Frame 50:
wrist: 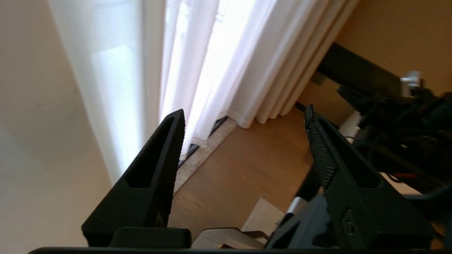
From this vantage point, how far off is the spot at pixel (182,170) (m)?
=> 1.39 m
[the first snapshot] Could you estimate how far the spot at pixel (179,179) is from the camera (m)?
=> 1.35 m
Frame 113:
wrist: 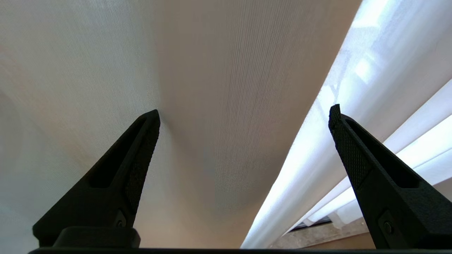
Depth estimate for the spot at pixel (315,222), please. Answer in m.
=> 1.25 m
